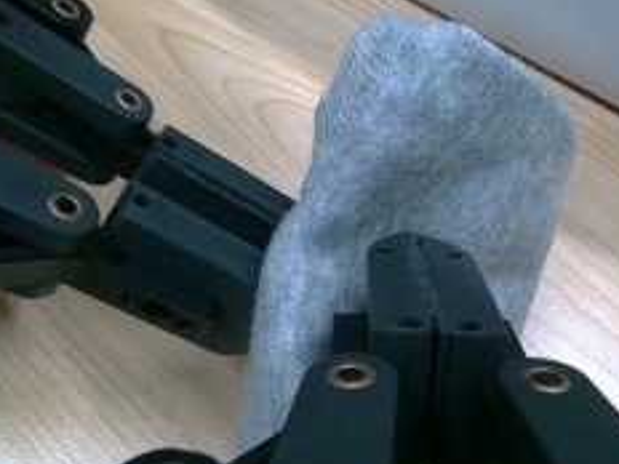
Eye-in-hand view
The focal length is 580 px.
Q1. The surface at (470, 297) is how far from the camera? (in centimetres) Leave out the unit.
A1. 7.5

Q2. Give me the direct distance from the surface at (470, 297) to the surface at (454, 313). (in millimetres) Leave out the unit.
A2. 5

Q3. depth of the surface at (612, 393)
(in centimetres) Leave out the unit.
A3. 11.5

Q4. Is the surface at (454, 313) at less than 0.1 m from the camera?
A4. Yes.

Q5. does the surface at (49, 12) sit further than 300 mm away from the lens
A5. No.

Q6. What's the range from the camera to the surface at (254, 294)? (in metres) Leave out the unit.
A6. 0.104

